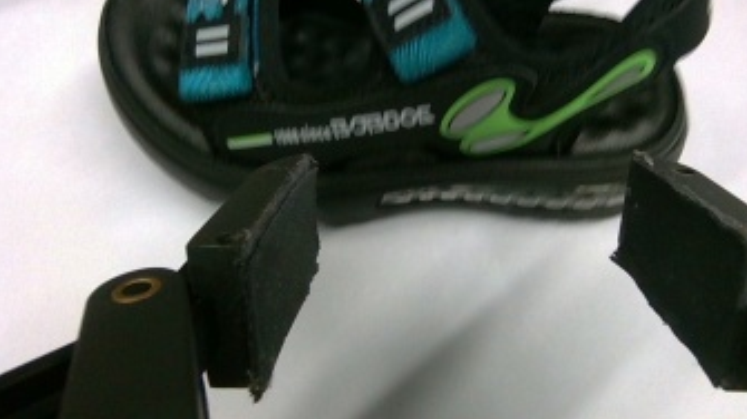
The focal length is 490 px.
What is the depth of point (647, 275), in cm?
8.9
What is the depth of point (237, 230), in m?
0.07
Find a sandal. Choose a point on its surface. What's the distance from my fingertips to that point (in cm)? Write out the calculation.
Where the fingertips would meet: at (469, 186), depth ≈ 11.4 cm
Sandal: at (458, 94), depth ≈ 11.6 cm
Ahead = object depth − fingertip depth = 11.6 − 11.4 = 0.2 cm
Right of the fingertips ≈ -0.2 cm
Down from the fingertips ≈ -2.2 cm
Total distance = √(ahead² + right² + down²) = √(0.2² + (-0.2)² + (-2.2)²) = 2.2 cm
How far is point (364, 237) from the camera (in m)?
0.16
